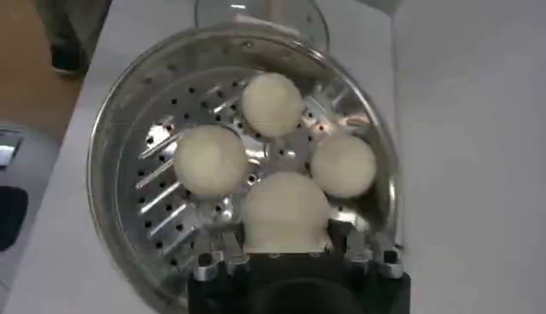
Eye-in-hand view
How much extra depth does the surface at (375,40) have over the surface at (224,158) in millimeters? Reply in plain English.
The gap is 384 millimeters.

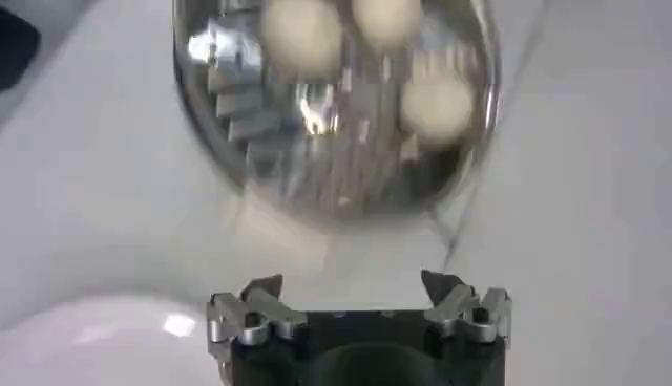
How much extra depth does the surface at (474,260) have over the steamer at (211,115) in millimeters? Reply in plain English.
The gap is 238 millimeters.

